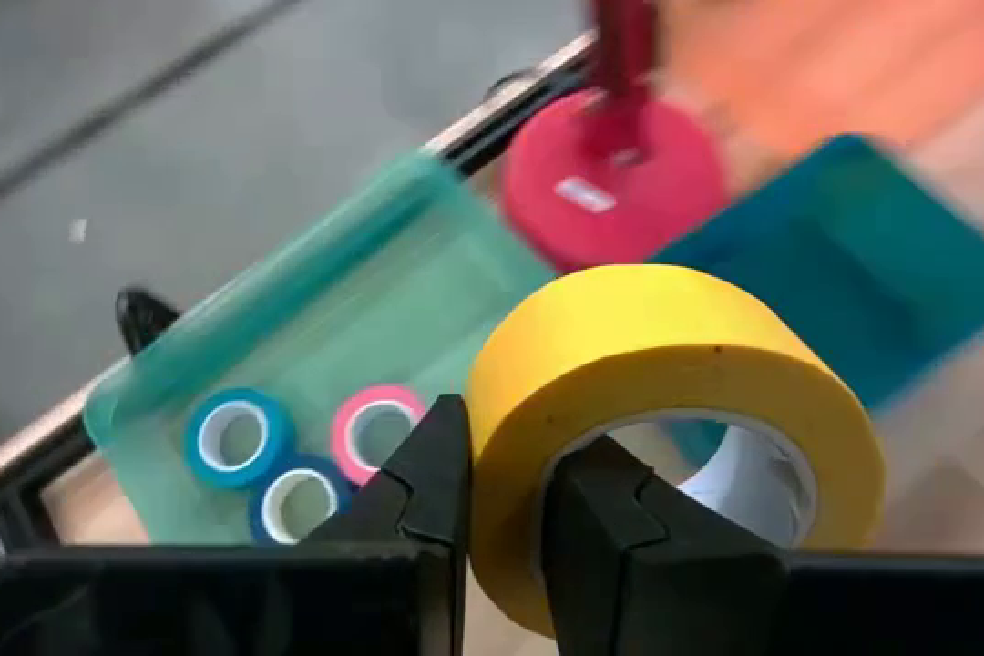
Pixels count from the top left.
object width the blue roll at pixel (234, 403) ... 6 cm
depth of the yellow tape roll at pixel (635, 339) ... 8 cm
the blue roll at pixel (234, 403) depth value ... 37 cm
